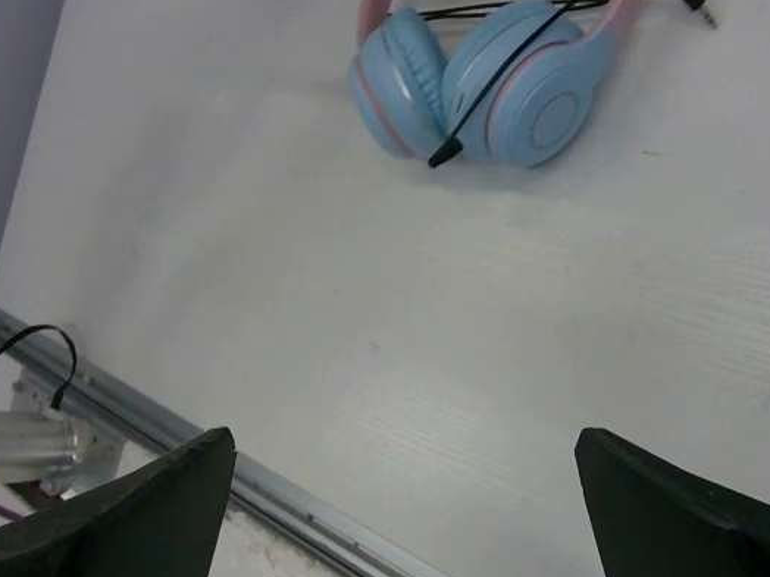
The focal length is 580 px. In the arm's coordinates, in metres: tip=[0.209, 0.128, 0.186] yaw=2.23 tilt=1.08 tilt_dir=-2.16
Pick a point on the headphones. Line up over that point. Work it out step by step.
Headphones: pixel (510, 99)
Where the gripper would land: (591, 439)
Offset right in the picture ≈ -0.015 m
Offset up in the picture ≈ 0.173 m
Picture right, in the arm's axes = (cos(yaw), sin(yaw)) = (cos(2.23), sin(2.23)) = (-0.612, 0.790)
Picture up, in the arm's axes = (-sin(yaw), cos(yaw)) = (-0.790, -0.612)
Move = offset right · picture right + offset up · picture up = -0.015 · (-0.612, 0.790) + 0.173 · (-0.790, -0.612) = (-0.127, -0.118) m
Goal = tip + move = (0.209, 0.128) + (-0.127, -0.118) = (0.082, 0.010) m
Distance to move = √((-0.127)² + (-0.118)²) = 0.173 m
Lined up to begin with (within 0.02 m)? 0.173 ≥ 0.02, so no
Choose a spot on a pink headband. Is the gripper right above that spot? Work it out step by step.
Pink headband: pixel (620, 24)
Where the gripper would land: (591, 439)
Offset right in the picture ≈ 0.036 m
Offset up in the picture ≈ 0.220 m
Picture right, in the arm's axes = (cos(yaw), sin(yaw)) = (cos(2.23), sin(2.23)) = (-0.612, 0.790)
Picture up, in the arm's axes = (-sin(yaw), cos(yaw)) = (-0.790, -0.612)
Move = offset right · picture right + offset up · picture up = 0.036 · (-0.612, 0.790) + 0.220 · (-0.790, -0.612) = (-0.196, -0.106) m
Goal = tip + move = (0.209, 0.128) + (-0.196, -0.106) = (0.013, 0.022) m
Distance to move = √((-0.196)² + (-0.106)²) = 0.223 m
Lined up (within 0.02 m)? 0.223 ≥ 0.02, so no
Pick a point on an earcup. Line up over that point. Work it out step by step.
Earcup: pixel (396, 72)
Where the gripper would land: (591, 439)
Offset right in the picture ≈ -0.074 m
Offset up in the picture ≈ 0.199 m
Picture right, in the arm's axes = (cos(yaw), sin(yaw)) = (cos(2.23), sin(2.23)) = (-0.612, 0.790)
Picture up, in the arm's axes = (-sin(yaw), cos(yaw)) = (-0.790, -0.612)
Move = offset right · picture right + offset up · picture up = -0.074 · (-0.612, 0.790) + 0.199 · (-0.790, -0.612) = (-0.112, -0.180) m
Goal = tip + move = (0.209, 0.128) + (-0.112, -0.180) = (0.097, -0.052) m
Distance to move = √((-0.112)² + (-0.180)²) = 0.212 m
Lined up to begin with (within 0.02 m)? 0.212 ≥ 0.02, so no
